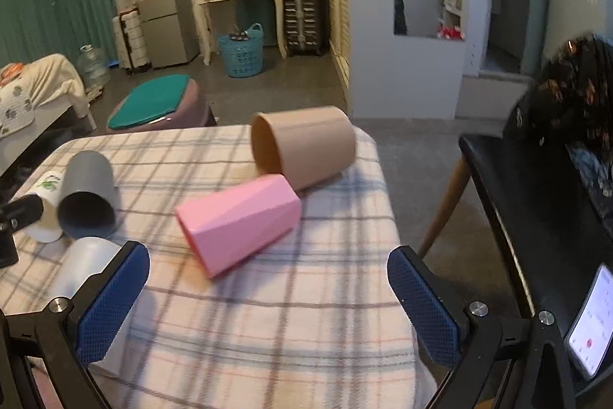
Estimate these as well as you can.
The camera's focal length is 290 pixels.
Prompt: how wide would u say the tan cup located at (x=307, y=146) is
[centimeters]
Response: Roughly 7.5 cm

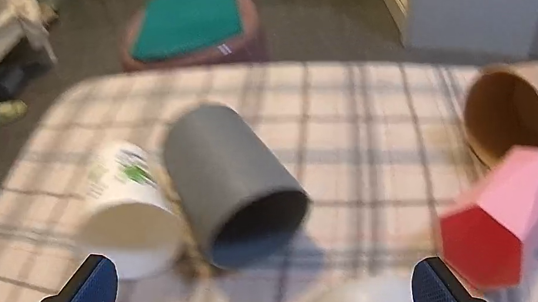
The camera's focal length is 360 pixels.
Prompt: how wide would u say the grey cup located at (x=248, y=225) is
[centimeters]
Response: Roughly 6.4 cm

